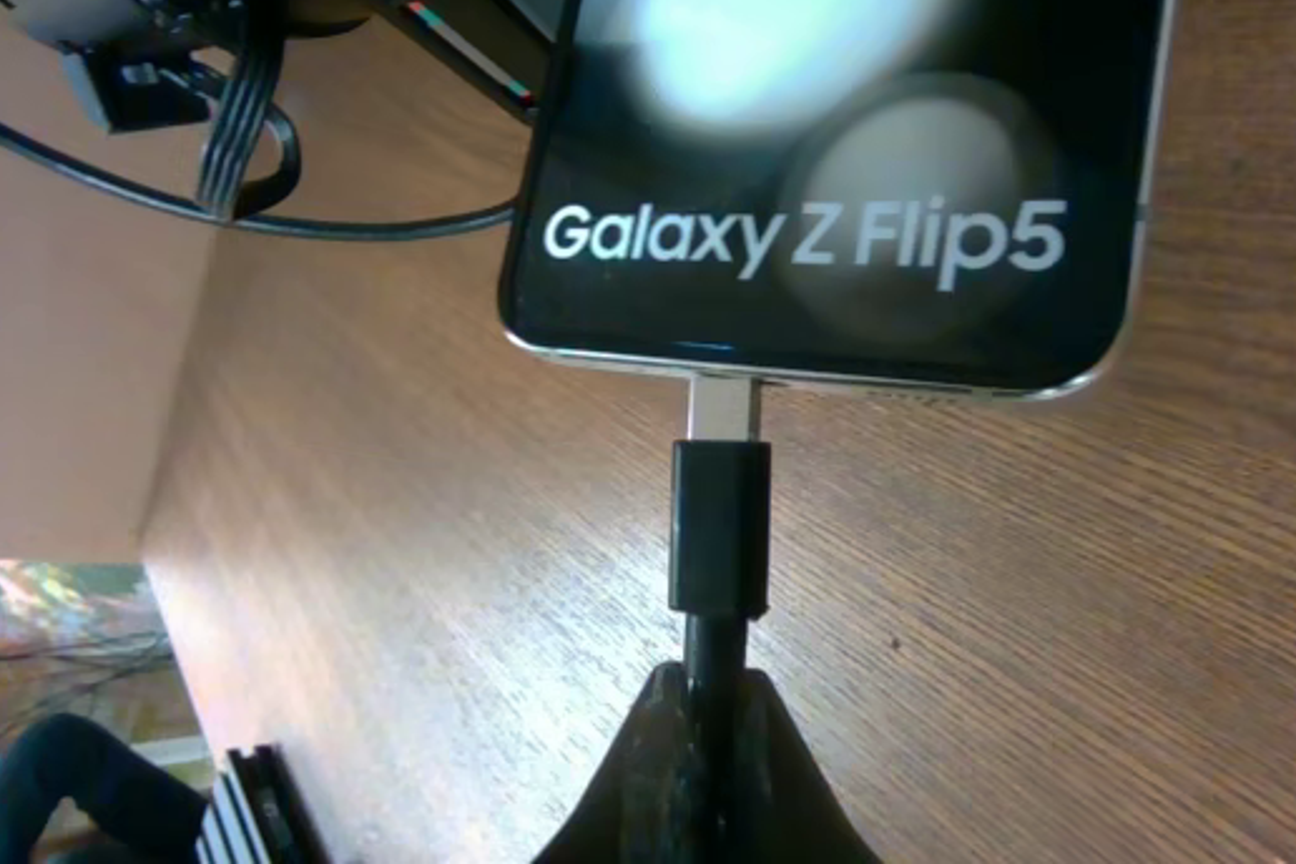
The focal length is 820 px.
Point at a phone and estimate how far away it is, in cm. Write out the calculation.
Position in the image: (835, 202)
Edges: (532, 143), (1149, 182)
Size in the image = sqrt((1149 - 532)**2 + (182 - 143)**2) = 618 px
True size ~ 7.2 cm
Distance from the camera = focal length * true size / size in the image = 820 * 7.2 / 618 = 9.6 cm
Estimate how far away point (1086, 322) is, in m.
0.075
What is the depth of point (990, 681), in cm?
17.5
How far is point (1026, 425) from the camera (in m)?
0.178
